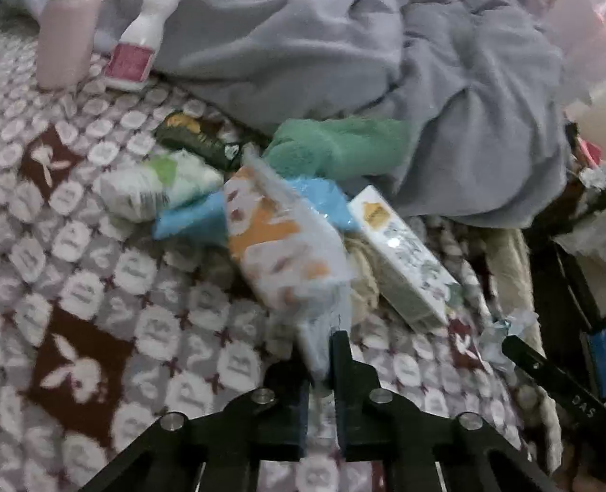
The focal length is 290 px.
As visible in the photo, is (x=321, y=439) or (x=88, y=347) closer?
(x=88, y=347)

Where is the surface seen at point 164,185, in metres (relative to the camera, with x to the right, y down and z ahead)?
(-0.081, -0.037, 0.158)

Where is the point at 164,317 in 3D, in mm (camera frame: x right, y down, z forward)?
(-76, 38, 145)

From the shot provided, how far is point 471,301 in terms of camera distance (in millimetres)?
272

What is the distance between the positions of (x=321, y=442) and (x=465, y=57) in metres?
0.363

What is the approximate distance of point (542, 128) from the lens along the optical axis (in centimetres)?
22.5

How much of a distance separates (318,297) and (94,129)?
249mm

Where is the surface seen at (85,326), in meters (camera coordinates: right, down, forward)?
(-0.114, 0.039, 0.118)

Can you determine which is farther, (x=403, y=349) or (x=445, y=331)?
(x=445, y=331)

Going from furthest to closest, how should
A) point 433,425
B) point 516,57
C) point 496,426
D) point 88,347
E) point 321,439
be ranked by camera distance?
point 516,57, point 496,426, point 321,439, point 88,347, point 433,425

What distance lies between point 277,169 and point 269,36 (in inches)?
4.80

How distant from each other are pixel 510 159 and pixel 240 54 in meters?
0.280

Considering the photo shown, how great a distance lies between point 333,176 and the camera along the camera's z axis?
0.743 feet

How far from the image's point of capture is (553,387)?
0.121m

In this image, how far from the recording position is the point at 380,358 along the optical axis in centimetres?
19.2

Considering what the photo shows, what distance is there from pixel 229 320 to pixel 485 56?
335mm

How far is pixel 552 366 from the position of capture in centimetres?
13.7

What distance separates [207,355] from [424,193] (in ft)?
0.766

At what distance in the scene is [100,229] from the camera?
154 mm

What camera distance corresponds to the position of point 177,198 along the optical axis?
159 millimetres

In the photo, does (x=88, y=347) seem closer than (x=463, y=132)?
Yes

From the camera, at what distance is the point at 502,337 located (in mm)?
201

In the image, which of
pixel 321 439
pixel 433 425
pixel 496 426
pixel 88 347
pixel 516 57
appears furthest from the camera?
pixel 516 57
